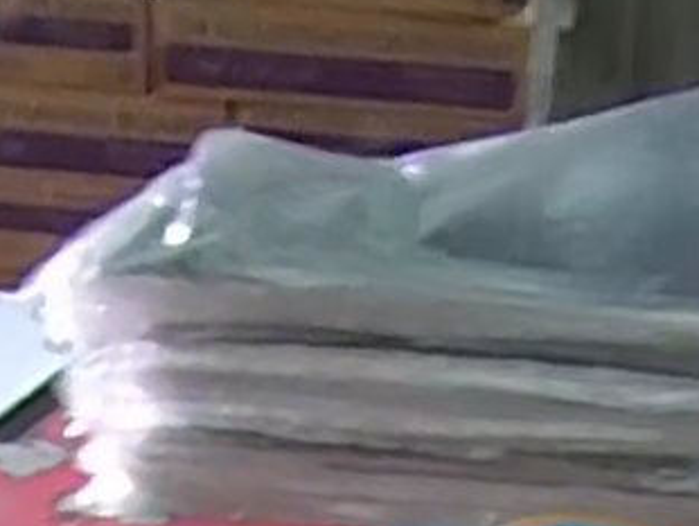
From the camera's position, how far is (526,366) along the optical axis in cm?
89.9

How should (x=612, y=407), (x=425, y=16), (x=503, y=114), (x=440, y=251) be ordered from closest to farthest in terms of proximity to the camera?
1. (x=612, y=407)
2. (x=440, y=251)
3. (x=425, y=16)
4. (x=503, y=114)

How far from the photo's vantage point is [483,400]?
905mm

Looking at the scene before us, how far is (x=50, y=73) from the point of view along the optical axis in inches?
79.59

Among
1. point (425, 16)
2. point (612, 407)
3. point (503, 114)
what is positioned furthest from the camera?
point (503, 114)

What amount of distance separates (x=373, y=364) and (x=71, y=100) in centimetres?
125.0

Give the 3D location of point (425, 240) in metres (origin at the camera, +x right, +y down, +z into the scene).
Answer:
(0.054, -0.016, 1.017)

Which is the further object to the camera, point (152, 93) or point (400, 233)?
point (152, 93)

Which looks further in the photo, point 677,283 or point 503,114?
point 503,114

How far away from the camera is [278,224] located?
104.1cm

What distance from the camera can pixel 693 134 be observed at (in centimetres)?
109.4

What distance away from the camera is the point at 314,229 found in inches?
40.79

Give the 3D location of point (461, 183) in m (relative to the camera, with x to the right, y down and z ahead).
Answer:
(0.083, -0.059, 1.066)

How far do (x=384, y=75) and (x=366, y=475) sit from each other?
115.8 centimetres

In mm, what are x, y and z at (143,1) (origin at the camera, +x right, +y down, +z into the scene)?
(-272, -346, 1946)

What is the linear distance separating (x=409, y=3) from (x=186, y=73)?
1.110ft

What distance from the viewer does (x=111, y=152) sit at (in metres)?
2.123

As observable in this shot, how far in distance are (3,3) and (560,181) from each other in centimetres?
104.9

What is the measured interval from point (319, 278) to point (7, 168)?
1294 millimetres

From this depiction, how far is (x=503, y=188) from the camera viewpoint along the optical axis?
3.478 feet

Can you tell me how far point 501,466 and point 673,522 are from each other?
0.381ft

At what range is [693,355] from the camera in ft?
2.949

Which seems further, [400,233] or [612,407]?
[400,233]
